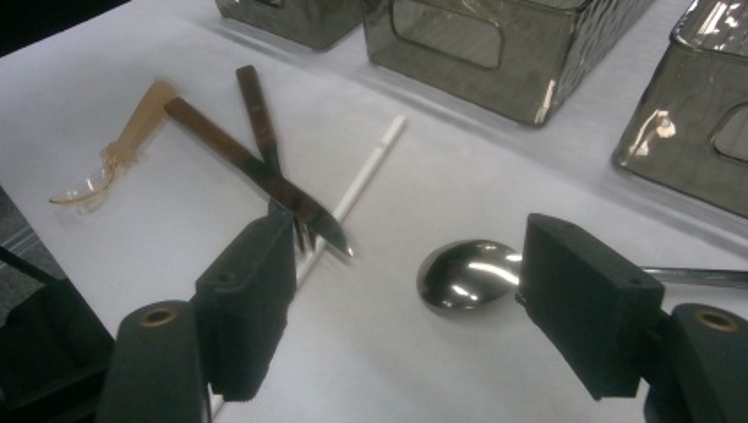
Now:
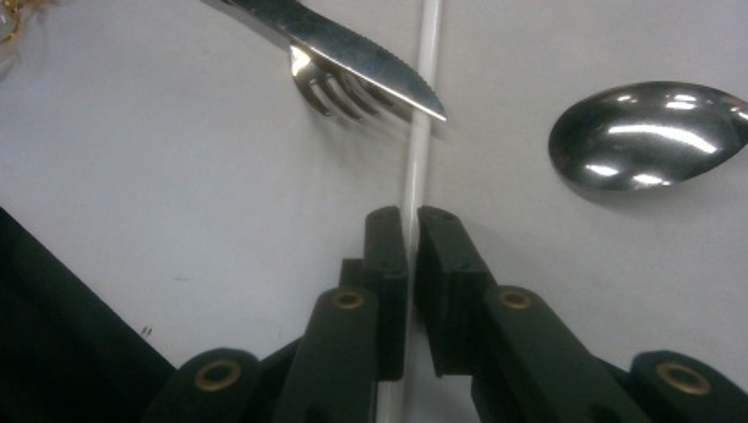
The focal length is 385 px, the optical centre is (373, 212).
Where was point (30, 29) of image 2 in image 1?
[118, 178]
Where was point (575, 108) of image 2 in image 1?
[437, 252]
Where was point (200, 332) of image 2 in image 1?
hidden
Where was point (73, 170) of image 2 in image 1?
[125, 271]
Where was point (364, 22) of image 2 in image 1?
[320, 185]
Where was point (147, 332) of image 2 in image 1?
hidden
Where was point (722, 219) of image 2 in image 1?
[517, 331]
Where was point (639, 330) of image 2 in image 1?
[449, 401]
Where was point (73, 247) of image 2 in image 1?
[116, 321]
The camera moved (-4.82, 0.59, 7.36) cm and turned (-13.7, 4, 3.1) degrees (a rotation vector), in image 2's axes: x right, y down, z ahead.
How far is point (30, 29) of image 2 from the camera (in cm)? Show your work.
Match in image 1: (118, 178)
Lens distortion: small
With the camera's turn undone = (118, 178) rotated by (13.7, -4, -3.1) degrees = (59, 93)
Disparity in y = 93 - 29 = 64 px
Pixels from centre = 93 - 212 = -119 px
Depth = (focal length · move down - pixels from centre · move ahead) / disparity = (385 · 0.59 - (-119) · 7.36) / 64 = (227.15 - (-875.84)) / 64 = 1102.99 / 64 = 17.2 cm
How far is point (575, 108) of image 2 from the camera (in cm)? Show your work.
Match in image 1: (437, 252)
Lens distortion: small
With the camera's turn undone = (437, 252) rotated by (13.7, -4, -3.1) degrees = (409, 157)
Disparity in x = 409 - 575 = -166 px
Pixels from centre = 409 - 373 = 36 px
Depth = (focal length · move right - pixels from centre · move ahead) / disparity = (385 · (-4.82) - 36 · 7.36) / (-166) = (-1855.7 - 264.96) / (-166) = -2120.66 / (-166) = 12.8 cm
